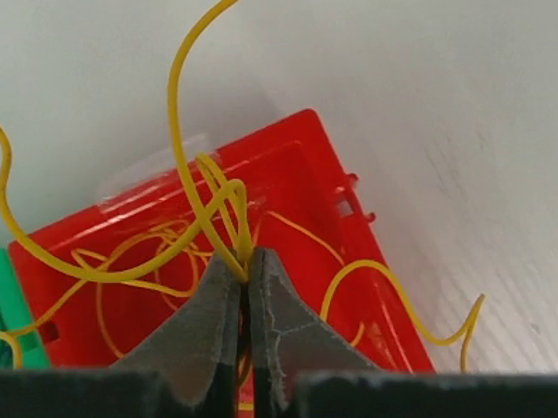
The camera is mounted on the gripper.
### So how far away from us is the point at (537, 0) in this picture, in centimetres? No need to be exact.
roughly 28 centimetres

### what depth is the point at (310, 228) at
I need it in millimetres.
roughly 231 millimetres

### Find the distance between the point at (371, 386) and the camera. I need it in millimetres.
roughly 35 millimetres

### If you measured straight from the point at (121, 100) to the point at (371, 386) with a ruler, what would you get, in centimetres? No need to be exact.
roughly 28 centimetres

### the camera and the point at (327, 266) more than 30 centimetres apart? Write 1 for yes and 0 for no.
0

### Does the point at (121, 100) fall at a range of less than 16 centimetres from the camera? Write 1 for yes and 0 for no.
0

